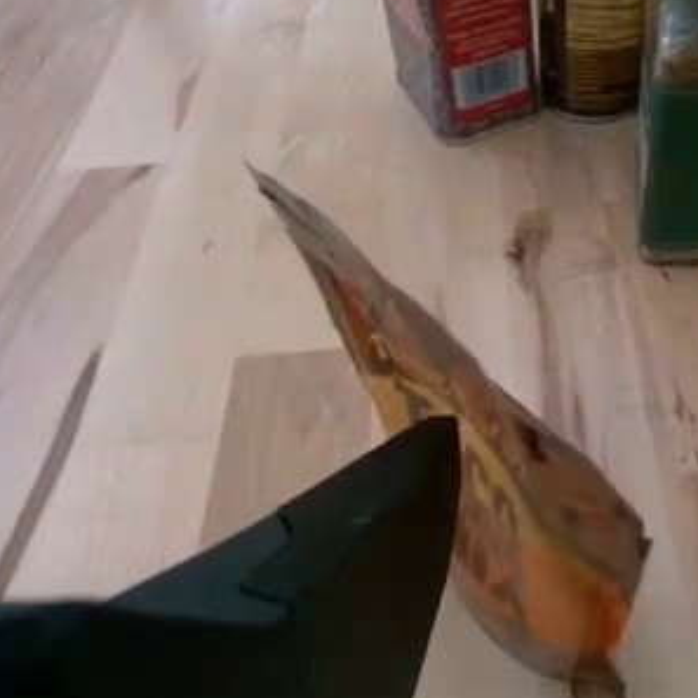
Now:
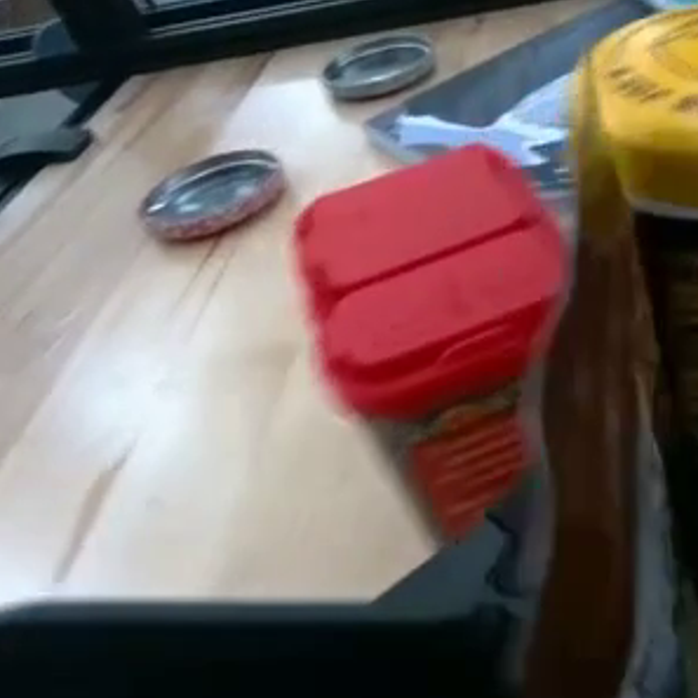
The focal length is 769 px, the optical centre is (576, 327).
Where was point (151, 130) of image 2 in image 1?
out of view
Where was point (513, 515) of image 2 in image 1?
on the gripper
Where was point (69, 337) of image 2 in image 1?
[120, 11]
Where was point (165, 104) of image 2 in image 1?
out of view
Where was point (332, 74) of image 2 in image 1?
out of view
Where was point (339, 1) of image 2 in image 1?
out of view
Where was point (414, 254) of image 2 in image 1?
out of view
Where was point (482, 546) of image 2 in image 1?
on the gripper
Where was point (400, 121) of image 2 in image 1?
out of view
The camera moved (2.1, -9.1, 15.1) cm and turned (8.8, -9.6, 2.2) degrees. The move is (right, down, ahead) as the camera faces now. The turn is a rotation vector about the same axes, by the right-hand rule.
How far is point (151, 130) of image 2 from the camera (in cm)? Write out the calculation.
Same point in image 1: out of view, so can't triangulate
Depth by eye ≈ 40.2 cm
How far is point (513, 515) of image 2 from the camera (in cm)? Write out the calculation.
Same point in image 1: it moves with the camera, so can't triangulate
Depth by eye ≈ 7.4 cm
